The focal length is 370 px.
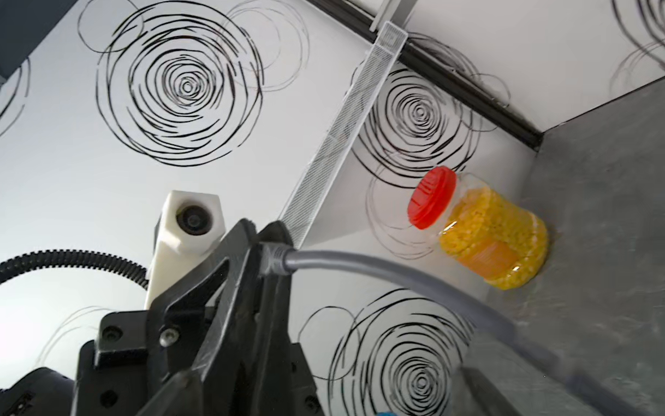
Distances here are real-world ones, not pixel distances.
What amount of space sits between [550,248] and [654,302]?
0.613ft

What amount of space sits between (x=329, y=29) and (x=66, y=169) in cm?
56.9

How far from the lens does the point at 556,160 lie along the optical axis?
69.1 centimetres

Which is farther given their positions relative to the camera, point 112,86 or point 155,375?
point 112,86

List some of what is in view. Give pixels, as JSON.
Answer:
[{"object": "grey cable", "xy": [381, 268]}]

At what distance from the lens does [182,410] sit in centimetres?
8.2

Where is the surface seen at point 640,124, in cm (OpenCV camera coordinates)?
(45.8, -11.7, 54.2)

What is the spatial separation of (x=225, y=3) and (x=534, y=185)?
0.717 meters

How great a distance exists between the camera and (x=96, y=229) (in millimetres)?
630

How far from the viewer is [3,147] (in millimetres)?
616

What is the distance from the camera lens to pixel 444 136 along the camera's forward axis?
0.801 meters

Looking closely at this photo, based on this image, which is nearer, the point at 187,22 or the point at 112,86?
the point at 112,86

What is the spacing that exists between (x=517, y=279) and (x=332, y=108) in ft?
1.472

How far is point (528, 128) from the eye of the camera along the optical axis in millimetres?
821

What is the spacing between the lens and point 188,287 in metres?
0.154

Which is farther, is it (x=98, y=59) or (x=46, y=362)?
(x=98, y=59)

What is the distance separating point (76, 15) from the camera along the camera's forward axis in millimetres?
673

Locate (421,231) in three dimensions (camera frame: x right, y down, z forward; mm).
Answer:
(181, 42, 758)
